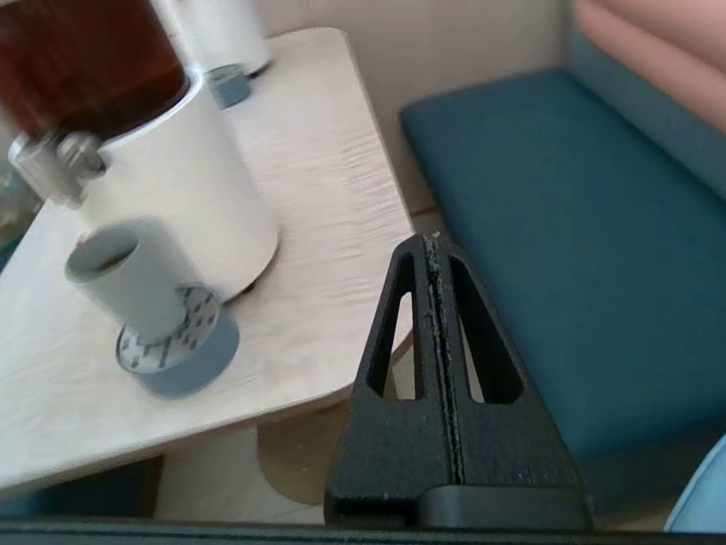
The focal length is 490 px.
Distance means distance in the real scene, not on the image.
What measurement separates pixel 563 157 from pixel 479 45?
0.516m

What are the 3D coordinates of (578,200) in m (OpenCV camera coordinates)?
(0.468, -0.158, 1.048)

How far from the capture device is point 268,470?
1.240m

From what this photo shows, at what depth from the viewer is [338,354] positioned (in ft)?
1.693

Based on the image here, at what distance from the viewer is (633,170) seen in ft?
3.511

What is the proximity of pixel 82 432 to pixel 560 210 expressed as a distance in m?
0.937

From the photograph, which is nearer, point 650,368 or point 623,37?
point 650,368

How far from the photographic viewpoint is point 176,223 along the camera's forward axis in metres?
0.526

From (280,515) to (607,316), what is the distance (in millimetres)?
862

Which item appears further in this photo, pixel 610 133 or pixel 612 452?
pixel 610 133

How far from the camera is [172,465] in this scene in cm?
131.6

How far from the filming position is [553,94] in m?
1.369

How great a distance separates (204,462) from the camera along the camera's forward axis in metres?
1.301

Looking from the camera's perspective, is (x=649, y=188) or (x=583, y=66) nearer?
(x=649, y=188)

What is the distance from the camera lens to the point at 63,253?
80.2cm

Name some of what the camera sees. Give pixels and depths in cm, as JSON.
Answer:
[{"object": "cup", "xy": [124, 277], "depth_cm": 46.7}, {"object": "dark blue bench seat", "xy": [577, 227], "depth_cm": 99.0}]

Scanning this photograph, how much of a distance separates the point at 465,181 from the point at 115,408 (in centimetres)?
91.4

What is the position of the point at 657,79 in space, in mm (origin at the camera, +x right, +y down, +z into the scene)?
(624, -408, 1004)
